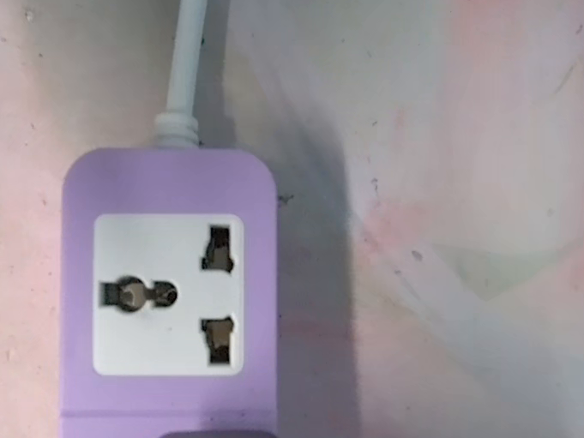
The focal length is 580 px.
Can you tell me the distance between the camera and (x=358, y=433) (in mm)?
164

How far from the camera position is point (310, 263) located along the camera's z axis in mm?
168

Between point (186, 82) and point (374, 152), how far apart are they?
0.188 ft

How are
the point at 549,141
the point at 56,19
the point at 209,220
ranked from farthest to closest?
the point at 549,141 > the point at 56,19 > the point at 209,220

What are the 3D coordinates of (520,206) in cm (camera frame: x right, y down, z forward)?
(6.4, -0.2, 18.1)

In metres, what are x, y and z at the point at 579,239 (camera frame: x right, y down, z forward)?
(0.082, 0.007, 0.183)

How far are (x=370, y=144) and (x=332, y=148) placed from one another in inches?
0.45

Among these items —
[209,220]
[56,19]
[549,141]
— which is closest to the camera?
[209,220]

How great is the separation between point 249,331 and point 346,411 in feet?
0.187

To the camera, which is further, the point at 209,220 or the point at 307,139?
the point at 307,139

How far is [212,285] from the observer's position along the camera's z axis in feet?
0.397

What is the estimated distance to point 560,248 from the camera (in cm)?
18.2

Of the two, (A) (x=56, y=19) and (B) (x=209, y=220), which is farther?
(A) (x=56, y=19)

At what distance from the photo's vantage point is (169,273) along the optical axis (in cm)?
12.0

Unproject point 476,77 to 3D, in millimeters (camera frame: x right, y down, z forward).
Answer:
(52, -37, 184)

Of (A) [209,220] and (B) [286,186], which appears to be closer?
(A) [209,220]

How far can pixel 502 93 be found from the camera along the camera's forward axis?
0.185 meters

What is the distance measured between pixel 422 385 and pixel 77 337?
10.0 centimetres

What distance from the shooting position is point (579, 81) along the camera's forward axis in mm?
189

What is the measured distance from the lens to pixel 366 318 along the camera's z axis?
169mm

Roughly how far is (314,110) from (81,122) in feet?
0.221

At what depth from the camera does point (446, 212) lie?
177 mm

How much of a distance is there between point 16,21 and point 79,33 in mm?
18
